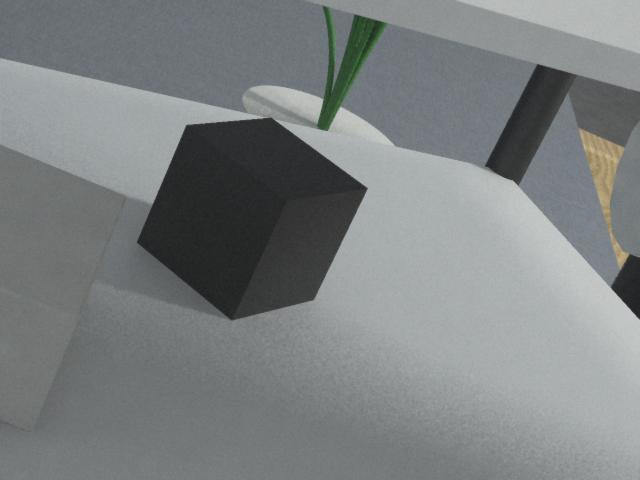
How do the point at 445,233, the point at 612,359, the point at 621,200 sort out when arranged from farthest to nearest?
the point at 621,200 → the point at 445,233 → the point at 612,359

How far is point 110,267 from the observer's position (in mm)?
523

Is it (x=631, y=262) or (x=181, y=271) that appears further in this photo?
(x=631, y=262)

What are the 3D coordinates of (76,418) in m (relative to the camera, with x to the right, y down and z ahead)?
(-0.067, 0.049, 0.440)

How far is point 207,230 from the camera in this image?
52.7 cm

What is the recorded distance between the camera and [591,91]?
4307mm

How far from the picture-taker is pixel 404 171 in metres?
0.712

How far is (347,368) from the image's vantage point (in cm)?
53.0

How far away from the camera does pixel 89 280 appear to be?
1.408 ft

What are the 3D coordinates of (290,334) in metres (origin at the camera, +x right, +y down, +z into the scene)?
(-0.010, 0.032, 0.534)

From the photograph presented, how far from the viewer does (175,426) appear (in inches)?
17.98

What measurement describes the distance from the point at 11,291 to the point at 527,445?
204 mm

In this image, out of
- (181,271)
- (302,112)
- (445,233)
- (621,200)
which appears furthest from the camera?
(302,112)

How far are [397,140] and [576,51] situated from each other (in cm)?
94.0

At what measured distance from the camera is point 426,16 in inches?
12.58

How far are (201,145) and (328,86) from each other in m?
0.430

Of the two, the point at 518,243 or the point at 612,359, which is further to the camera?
the point at 518,243

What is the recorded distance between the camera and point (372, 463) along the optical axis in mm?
484

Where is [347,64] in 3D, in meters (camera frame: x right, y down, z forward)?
(0.016, -0.102, 0.929)

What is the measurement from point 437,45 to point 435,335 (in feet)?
3.322

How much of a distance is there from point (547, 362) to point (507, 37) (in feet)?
0.941

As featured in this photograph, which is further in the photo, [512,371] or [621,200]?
[621,200]

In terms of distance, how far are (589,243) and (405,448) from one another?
2.561 ft
